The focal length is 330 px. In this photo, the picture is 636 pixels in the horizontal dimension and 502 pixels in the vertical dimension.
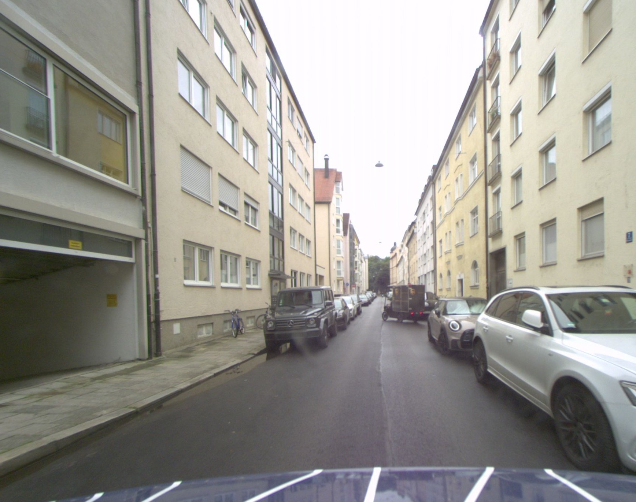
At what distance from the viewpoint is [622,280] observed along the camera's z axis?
6859 millimetres

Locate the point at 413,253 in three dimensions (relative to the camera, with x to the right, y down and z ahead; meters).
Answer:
(18.05, 0.53, 60.51)

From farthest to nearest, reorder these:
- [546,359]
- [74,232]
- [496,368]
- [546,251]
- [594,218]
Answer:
1. [546,251]
2. [594,218]
3. [74,232]
4. [496,368]
5. [546,359]

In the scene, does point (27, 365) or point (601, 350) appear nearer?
point (601, 350)

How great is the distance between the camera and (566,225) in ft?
31.0

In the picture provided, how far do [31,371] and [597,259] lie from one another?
14625mm

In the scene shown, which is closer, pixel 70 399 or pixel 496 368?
pixel 496 368

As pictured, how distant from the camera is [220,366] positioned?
8609 millimetres

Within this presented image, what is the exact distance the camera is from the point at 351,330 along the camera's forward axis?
48.6 ft

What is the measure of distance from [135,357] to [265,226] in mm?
10205

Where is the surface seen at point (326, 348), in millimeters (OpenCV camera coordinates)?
(302, 2956, 9861)

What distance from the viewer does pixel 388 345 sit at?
10.0 meters

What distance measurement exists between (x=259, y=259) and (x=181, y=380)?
9.58 m

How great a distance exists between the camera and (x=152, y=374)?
7867 mm

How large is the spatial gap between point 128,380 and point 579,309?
26.7 feet

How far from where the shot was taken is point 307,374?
23.9ft

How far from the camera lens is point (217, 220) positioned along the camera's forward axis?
1287 centimetres

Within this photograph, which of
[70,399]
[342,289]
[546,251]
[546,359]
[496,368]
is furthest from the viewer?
[342,289]

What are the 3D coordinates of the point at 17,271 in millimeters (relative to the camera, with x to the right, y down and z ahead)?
(-5650, 495, 7619)

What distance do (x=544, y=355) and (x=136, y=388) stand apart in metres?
7.00

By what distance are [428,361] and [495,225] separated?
38.4ft

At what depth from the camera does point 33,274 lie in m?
8.10

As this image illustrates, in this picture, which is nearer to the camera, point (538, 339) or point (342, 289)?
point (538, 339)
